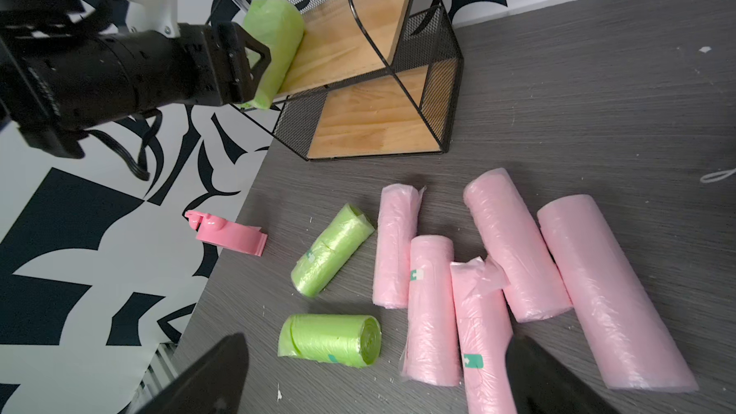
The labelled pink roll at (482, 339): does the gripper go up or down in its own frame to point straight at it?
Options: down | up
down
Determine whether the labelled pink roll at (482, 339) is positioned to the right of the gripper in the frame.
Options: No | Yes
Yes
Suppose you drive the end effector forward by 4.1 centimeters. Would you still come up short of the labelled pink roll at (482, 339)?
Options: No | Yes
Yes
